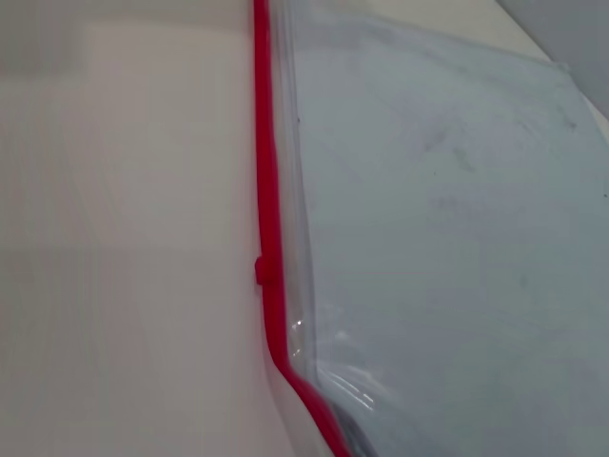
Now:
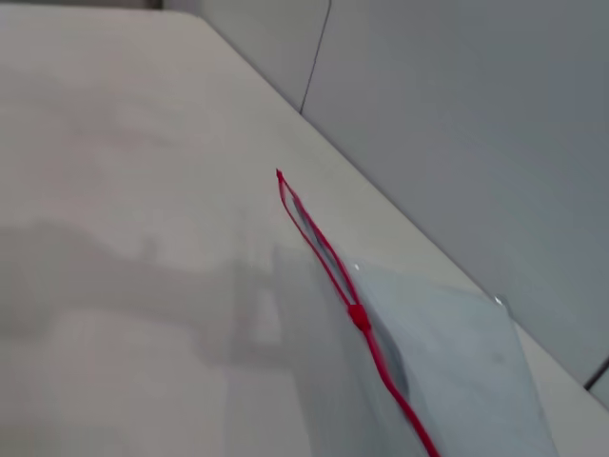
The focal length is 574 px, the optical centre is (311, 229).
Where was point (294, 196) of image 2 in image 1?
out of view
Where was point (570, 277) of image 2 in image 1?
out of view
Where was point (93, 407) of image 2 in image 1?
[132, 142]
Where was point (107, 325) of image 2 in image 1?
[150, 60]
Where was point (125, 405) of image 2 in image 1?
[171, 147]
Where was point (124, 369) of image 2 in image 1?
[170, 111]
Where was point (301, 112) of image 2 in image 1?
out of view
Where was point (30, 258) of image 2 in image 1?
out of view
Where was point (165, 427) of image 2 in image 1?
[218, 179]
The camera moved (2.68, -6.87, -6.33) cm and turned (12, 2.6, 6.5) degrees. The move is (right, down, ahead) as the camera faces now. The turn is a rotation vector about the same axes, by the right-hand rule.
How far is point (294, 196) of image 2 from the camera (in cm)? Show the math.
Match in image 1: out of view, so can't triangulate
Depth by eye ≈ 49.9 cm
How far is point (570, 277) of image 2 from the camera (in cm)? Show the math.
Match in image 1: out of view, so can't triangulate
Depth by eye ≈ 41.2 cm
